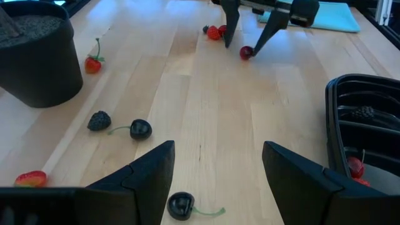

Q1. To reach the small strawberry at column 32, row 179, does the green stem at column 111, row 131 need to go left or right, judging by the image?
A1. Left

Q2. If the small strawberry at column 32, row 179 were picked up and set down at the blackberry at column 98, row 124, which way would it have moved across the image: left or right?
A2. Right

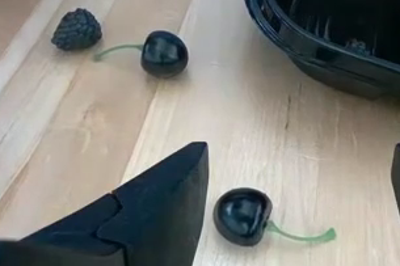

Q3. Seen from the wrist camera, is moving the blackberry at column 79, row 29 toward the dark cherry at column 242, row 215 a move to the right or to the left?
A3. Right

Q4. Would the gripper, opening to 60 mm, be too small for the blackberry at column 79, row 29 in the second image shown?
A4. No

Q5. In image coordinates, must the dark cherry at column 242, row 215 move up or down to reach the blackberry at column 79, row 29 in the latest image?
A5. Up

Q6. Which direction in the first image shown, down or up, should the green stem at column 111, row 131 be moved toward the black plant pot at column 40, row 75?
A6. Up

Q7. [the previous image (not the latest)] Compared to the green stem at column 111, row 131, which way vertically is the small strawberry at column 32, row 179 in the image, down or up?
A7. Down

